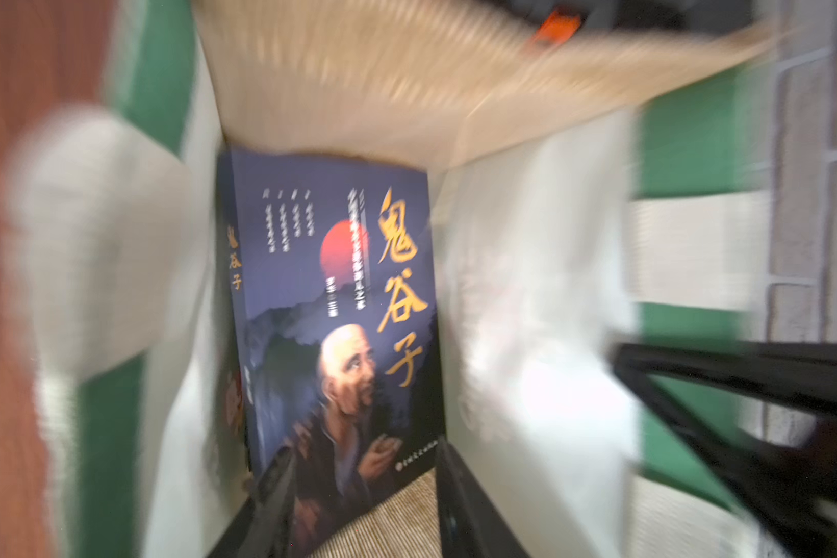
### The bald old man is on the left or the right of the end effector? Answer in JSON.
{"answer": "left"}

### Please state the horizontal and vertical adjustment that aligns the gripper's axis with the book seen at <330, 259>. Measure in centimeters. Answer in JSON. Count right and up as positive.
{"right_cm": -2.1, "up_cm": 0.4}

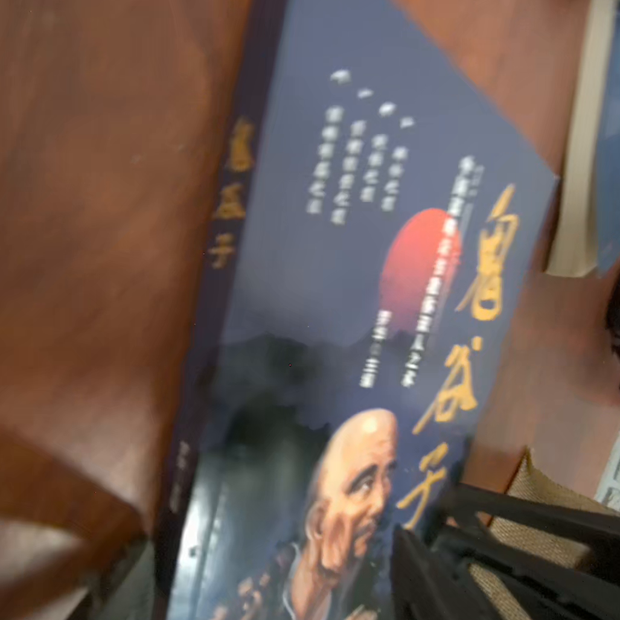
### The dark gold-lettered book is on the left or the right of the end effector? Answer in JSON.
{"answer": "right"}

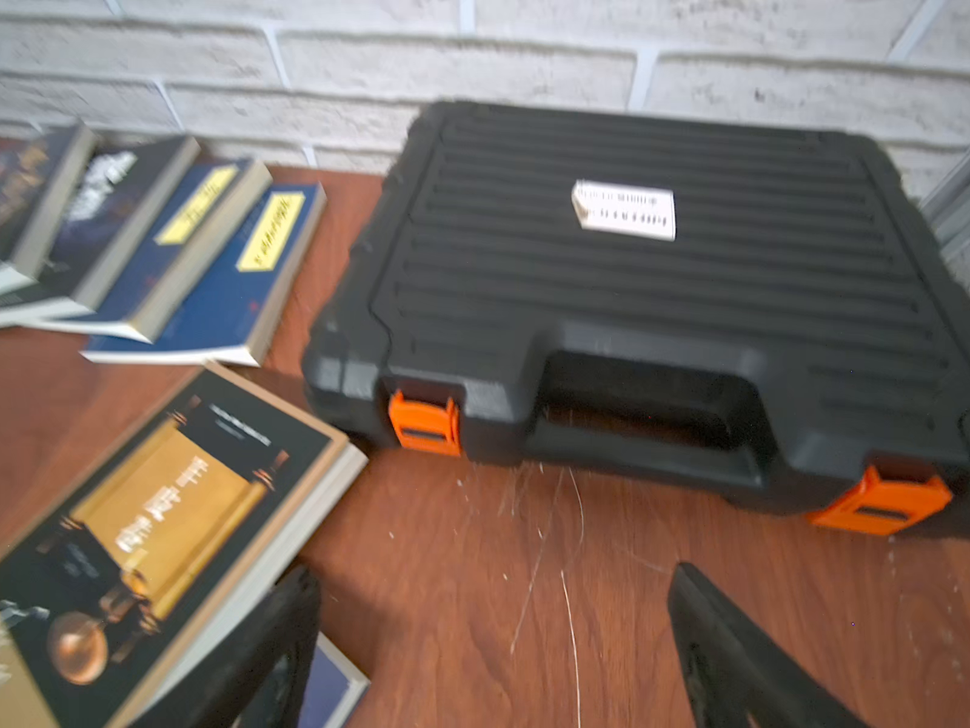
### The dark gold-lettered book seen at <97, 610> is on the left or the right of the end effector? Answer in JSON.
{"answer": "left"}

